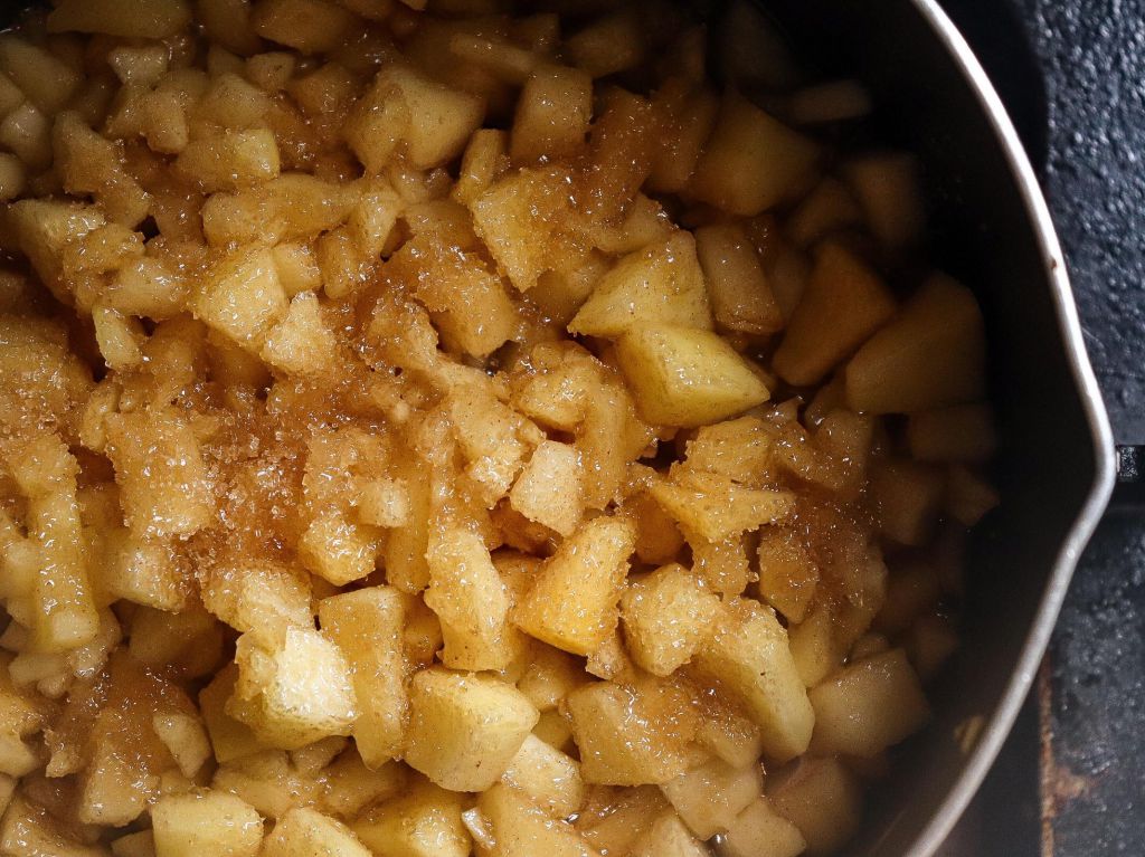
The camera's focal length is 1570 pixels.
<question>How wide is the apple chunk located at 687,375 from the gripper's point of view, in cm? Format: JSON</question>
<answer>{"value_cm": 1.6}</answer>
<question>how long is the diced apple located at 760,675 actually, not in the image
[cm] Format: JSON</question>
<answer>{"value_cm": 2.6}</answer>
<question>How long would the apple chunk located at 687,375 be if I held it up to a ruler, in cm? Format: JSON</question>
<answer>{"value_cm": 2.5}</answer>
